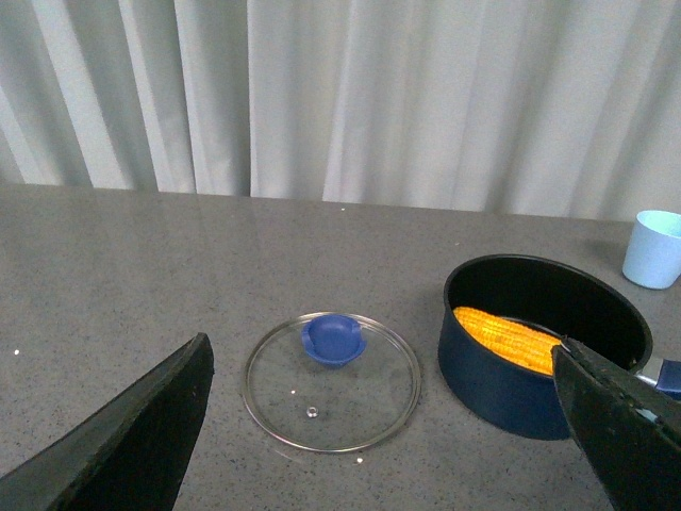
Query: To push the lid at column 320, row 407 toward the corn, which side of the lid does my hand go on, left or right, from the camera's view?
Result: Left.
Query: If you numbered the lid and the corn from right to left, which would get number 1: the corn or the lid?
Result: The corn.
